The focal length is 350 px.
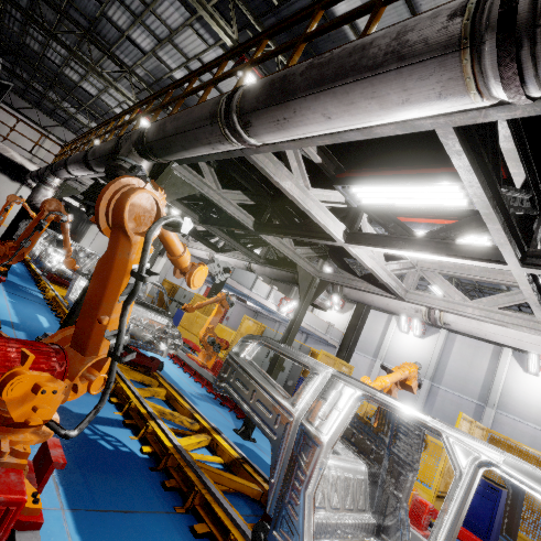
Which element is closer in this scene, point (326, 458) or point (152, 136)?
point (326, 458)

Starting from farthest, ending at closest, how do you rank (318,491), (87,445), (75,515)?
(87,445)
(318,491)
(75,515)

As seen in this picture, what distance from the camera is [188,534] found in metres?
3.33

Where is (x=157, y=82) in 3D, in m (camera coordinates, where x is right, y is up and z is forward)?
(-4.71, 7.83, 13.94)

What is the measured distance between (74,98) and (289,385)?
19.3 meters

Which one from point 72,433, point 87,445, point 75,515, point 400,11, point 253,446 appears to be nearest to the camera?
point 72,433

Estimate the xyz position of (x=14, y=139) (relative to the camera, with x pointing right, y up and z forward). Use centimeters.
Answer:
(-1802, 927, 2375)

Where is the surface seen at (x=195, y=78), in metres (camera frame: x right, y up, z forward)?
(-1.35, 3.47, 6.08)

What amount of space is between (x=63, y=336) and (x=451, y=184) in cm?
353

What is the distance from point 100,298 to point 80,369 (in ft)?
1.54

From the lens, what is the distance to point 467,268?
562cm

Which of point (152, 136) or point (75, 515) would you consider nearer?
point (75, 515)

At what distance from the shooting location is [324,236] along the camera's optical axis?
5117mm

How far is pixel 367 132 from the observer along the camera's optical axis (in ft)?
7.93

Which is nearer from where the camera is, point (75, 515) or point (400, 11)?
point (75, 515)

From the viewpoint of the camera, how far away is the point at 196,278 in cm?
324

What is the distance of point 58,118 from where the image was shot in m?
24.4

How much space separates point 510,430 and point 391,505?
23.3 m

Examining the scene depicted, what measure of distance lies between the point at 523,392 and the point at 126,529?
2604 centimetres

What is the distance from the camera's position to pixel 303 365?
3.46m

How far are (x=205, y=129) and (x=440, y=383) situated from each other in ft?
89.2

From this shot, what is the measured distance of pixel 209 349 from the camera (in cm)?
1005

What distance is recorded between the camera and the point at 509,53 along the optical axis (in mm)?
1365
